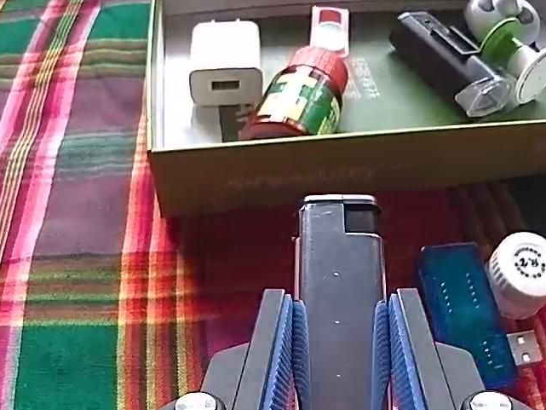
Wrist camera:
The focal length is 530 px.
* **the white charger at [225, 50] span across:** 3.1 cm
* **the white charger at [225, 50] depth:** 23.0 cm
